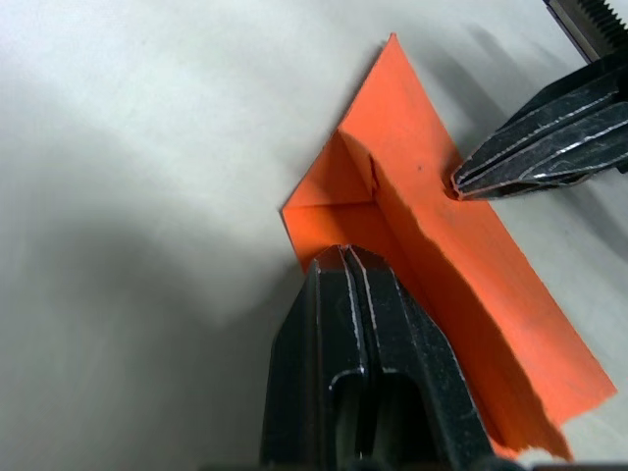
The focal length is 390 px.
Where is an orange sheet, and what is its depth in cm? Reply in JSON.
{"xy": [374, 190], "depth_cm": 11.2}
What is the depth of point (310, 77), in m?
0.123
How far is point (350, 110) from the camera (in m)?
0.121
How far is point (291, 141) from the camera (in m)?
0.109
